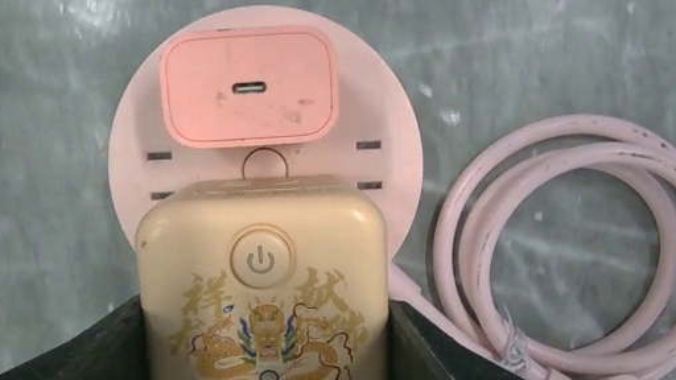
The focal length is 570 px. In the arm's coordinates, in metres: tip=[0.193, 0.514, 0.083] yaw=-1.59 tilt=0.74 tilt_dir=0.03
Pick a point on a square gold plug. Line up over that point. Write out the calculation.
Square gold plug: at (262, 309)
Going straight down, the gripper lands at: (274, 311)
Gap right in the image ≈ 0.000 m
Gap up in the image ≈ 0.007 m
Image right, in the arm's axes = (cos(yaw), sin(yaw)) = (cos(-1.59), sin(-1.59)) = (-0.019, -1.000)
Image up, in the arm's axes = (-sin(yaw), cos(yaw)) = (1.000, -0.019)
Move = gap right × image right + gap up × image up = 0.000 × (-0.019, -1.000) + 0.007 × (1.000, -0.019) = (0.007, 0.000) m
New position = tip + move = (0.193, 0.514) + (0.007, 0.000) = (0.200, 0.514) m
Length of the move = √(0.007² + 0.000²) = 0.007 m
Lined up before moving (within 0.02 m)? 0.007 < 0.02, so yes
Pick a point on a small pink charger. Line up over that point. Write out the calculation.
Small pink charger: at (248, 87)
Going straight down, the gripper lands at: (274, 311)
Gap right in the image ≈ -0.005 m
Gap up in the image ≈ 0.056 m
Image right, in the arm's axes = (cos(yaw), sin(yaw)) = (cos(-1.59), sin(-1.59)) = (-0.019, -1.000)
Image up, in the arm's axes = (-sin(yaw), cos(yaw)) = (1.000, -0.019)
Move = gap right × image right + gap up × image up = -0.005 × (-0.019, -1.000) + 0.056 × (1.000, -0.019) = (0.056, 0.004) m
New position = tip + move = (0.193, 0.514) + (0.056, 0.004) = (0.249, 0.518) m
Length of the move = √(0.056² + 0.004²) = 0.056 m
Lined up before moving (within 0.02 m)? 0.056 ≥ 0.02, so no
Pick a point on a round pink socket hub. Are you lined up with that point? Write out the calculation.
Round pink socket hub: at (387, 124)
Going straight down, the gripper lands at: (274, 311)
Gap right in the image ≈ 0.033 m
Gap up in the image ≈ 0.050 m
Image right, in the arm's axes = (cos(yaw), sin(yaw)) = (cos(-1.59), sin(-1.59)) = (-0.019, -1.000)
Image up, in the arm's axes = (-sin(yaw), cos(yaw)) = (1.000, -0.019)
Move = gap right × image right + gap up × image up = 0.033 × (-0.019, -1.000) + 0.050 × (1.000, -0.019) = (0.049, -0.034) m
New position = tip + move = (0.193, 0.514) + (0.049, -0.034) = (0.242, 0.480) m
Length of the move = √(0.049² + (-0.034)²) = 0.060 m
Lined up (within 0.02 m)? 0.060 ≥ 0.02, so no
